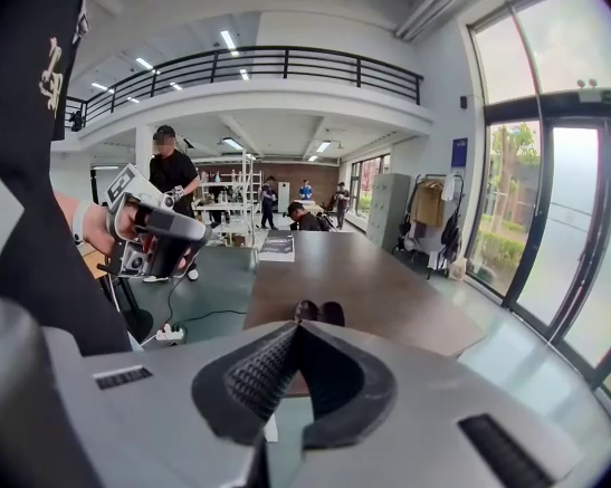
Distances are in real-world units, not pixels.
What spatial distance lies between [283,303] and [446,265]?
275.4cm

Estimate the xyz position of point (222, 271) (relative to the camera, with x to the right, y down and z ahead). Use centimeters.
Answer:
(-114.4, 39.3, 217.5)

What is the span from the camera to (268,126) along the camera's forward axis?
12.127 ft

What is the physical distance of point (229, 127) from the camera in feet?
11.529

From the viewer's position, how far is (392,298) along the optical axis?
605mm

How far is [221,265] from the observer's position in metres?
2.354

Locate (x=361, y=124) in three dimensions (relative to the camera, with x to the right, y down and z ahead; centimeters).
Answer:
(129.4, -271.0, 326.9)

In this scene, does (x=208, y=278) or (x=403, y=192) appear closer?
(x=208, y=278)

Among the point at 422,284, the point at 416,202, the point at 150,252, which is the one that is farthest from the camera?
the point at 416,202

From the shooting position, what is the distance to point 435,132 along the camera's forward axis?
2.318m

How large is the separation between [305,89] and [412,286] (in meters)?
2.929

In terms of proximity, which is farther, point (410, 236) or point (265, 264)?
point (410, 236)

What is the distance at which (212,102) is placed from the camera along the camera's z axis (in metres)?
2.027

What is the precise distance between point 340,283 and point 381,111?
3.119 m

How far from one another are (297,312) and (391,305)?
0.353m

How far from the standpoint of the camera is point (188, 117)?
215.2 centimetres

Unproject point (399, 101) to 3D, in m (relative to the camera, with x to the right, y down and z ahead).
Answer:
(1.640, -2.438, 2.156)

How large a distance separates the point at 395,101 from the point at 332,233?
9.215 feet

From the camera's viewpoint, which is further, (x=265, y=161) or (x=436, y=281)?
(x=265, y=161)

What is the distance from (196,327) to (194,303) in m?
0.370

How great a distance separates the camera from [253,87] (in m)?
1.955

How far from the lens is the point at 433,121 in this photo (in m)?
2.269

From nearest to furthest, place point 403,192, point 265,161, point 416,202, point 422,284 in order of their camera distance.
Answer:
1. point 422,284
2. point 416,202
3. point 403,192
4. point 265,161
